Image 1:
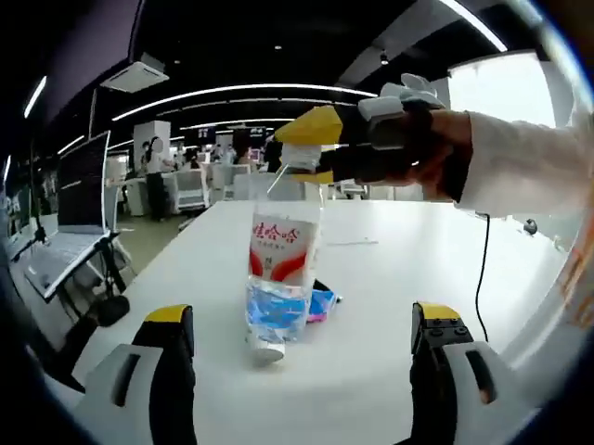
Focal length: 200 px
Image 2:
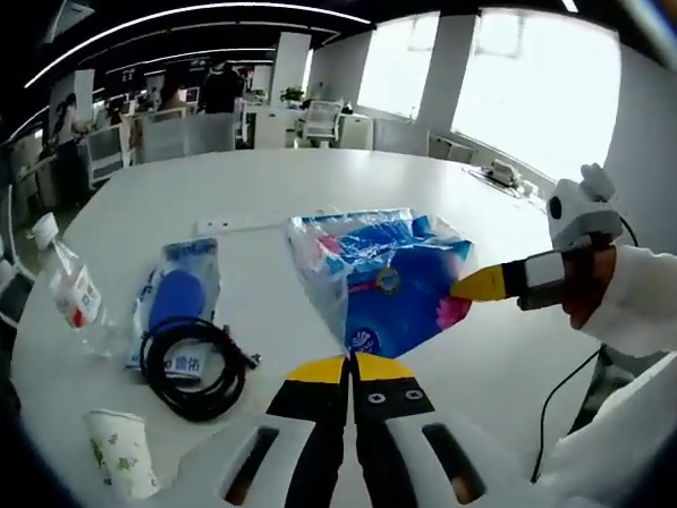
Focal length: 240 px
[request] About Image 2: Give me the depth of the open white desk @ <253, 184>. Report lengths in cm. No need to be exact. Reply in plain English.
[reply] From where the picture was taken, the open white desk @ <253, 184> is about 58 cm away.
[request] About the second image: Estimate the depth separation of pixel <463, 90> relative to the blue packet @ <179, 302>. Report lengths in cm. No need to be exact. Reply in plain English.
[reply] The distance from the camera to pixel <463, 90> exceeds that to the blue packet @ <179, 302> by 173 cm.
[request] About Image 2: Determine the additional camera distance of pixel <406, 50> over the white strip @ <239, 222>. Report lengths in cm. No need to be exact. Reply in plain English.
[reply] Along the depth axis, pixel <406, 50> lies beyond the white strip @ <239, 222> by 210 cm.
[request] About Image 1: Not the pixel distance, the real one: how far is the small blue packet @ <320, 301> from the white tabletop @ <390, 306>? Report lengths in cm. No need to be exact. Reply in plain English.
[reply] The small blue packet @ <320, 301> and the white tabletop @ <390, 306> are 16 cm apart.
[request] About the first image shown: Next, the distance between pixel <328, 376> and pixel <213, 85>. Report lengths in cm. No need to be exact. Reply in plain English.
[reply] From pixel <328, 376> to pixel <213, 85> it is 475 cm.
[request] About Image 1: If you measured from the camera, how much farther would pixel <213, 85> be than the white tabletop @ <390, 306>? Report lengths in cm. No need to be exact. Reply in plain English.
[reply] Taking the white tabletop @ <390, 306> as the reference, pixel <213, 85> is farther away by 284 cm.
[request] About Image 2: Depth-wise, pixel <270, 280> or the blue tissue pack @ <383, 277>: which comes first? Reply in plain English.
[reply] Of the blue tissue pack @ <383, 277> and pixel <270, 280>, the one nearer the lens is the blue tissue pack @ <383, 277>.
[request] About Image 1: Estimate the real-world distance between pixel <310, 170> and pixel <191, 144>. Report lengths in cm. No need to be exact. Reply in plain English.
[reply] distance from pixel <310, 170> to pixel <191, 144> is roughly 370 cm
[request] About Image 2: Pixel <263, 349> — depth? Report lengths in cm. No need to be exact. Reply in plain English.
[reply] Pixel <263, 349> lies at roughly 24 cm from the camera.
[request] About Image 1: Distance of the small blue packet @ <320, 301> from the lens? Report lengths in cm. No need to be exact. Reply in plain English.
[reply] From where the picture was taken, the small blue packet @ <320, 301> is about 31 cm away.
